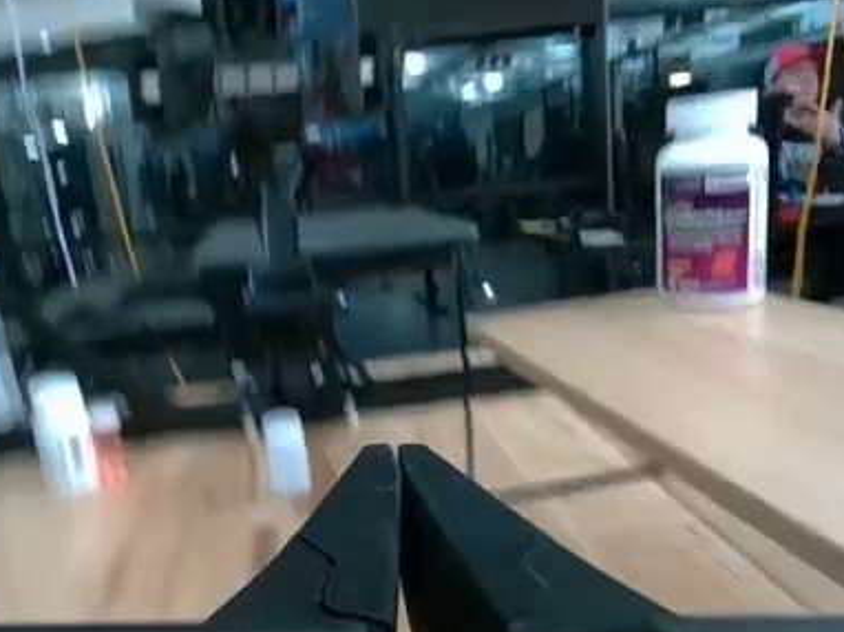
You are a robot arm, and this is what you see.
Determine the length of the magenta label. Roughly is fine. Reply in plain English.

I'd put the magenta label at 7 cm.

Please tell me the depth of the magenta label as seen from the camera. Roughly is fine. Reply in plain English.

43 cm.

